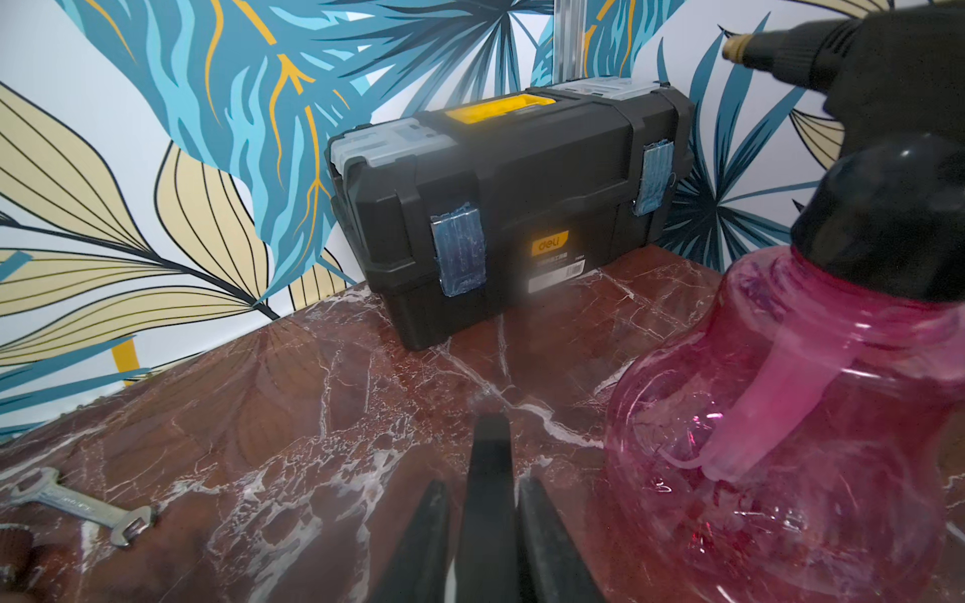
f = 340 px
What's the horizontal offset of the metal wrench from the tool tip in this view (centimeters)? Left: 27.5 cm.
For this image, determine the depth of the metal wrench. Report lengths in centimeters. 26.0 cm.
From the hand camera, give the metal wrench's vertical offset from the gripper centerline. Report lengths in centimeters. Down: 17.3 cm.
